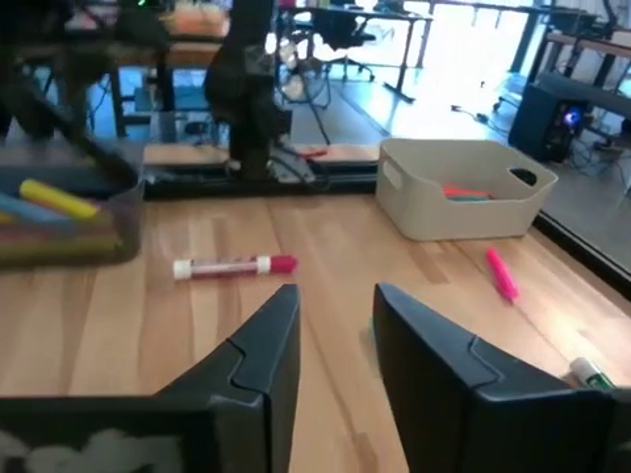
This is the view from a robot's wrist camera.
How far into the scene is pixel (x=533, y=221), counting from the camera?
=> 0.586 m or so.
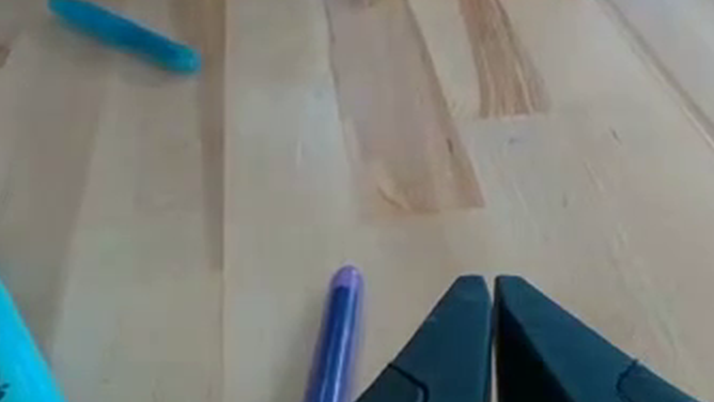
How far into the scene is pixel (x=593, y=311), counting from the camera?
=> 0.203 m or so.
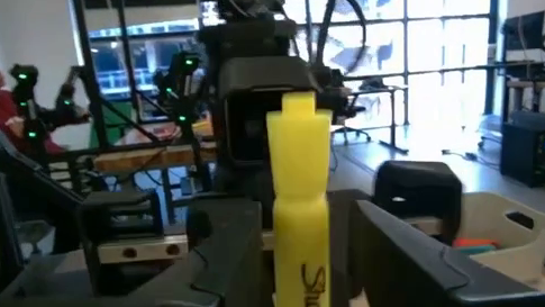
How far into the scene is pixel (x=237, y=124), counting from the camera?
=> 0.186 m or so.
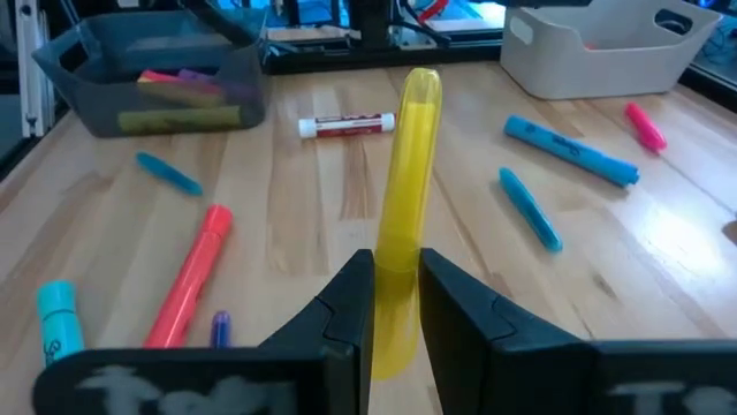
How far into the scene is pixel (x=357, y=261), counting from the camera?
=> 0.095 m or so.
